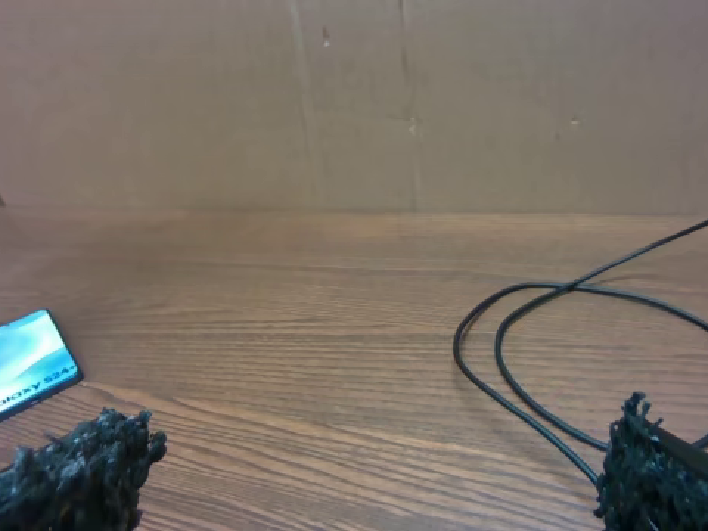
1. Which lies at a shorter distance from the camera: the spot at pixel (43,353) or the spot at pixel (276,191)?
The spot at pixel (43,353).
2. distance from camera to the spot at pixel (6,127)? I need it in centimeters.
85.9 cm.
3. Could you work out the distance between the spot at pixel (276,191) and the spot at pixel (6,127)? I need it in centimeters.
52.5 cm.
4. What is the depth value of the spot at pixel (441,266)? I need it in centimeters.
51.2 cm.
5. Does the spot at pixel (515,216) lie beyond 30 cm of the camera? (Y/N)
Y.
